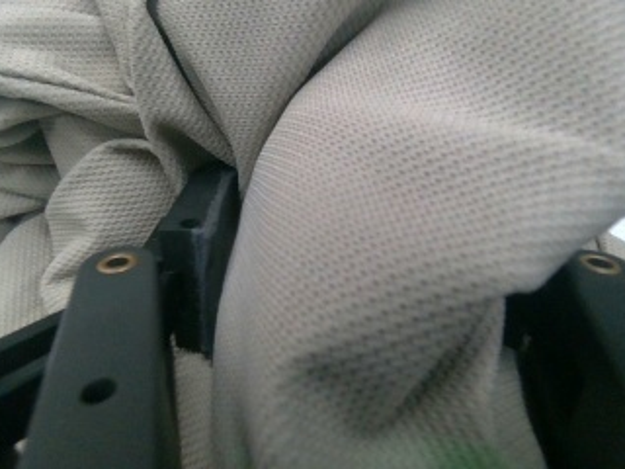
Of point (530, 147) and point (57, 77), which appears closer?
point (530, 147)

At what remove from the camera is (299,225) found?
56 mm

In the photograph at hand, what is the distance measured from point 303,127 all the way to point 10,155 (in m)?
0.066

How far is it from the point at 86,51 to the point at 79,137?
0.016 m

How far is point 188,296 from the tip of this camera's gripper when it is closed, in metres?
0.047

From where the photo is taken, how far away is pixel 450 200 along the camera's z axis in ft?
0.161

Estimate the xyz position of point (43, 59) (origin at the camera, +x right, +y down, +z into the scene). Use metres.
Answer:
(-0.048, -0.031, 0.075)

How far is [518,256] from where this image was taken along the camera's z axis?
0.154 ft

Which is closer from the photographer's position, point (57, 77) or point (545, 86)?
point (545, 86)

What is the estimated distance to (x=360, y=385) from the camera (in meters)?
0.050

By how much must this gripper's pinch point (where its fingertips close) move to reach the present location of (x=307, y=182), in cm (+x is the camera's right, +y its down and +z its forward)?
(-0.4, -0.2, -5.0)

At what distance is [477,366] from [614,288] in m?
0.027

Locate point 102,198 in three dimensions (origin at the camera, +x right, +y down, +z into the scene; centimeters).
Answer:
(-3.8, -0.7, 7.6)

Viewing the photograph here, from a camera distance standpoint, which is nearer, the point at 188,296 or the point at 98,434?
the point at 98,434

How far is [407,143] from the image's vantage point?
0.052 m

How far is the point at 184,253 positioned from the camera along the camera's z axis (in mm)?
70

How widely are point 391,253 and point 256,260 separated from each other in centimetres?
2.0

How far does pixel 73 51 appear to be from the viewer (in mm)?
77

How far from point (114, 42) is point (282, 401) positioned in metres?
0.070

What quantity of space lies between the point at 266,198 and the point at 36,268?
0.192 feet

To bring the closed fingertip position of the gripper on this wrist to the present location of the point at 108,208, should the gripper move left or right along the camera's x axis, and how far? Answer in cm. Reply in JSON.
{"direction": "left", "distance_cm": 4.0}

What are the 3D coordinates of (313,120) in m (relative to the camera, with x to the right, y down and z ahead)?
(0.000, -0.017, 0.061)

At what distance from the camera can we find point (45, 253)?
9.0 centimetres

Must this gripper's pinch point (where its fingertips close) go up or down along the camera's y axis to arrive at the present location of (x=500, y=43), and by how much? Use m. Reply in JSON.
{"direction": "up", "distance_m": 0.019}

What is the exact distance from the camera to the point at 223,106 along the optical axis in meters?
0.072
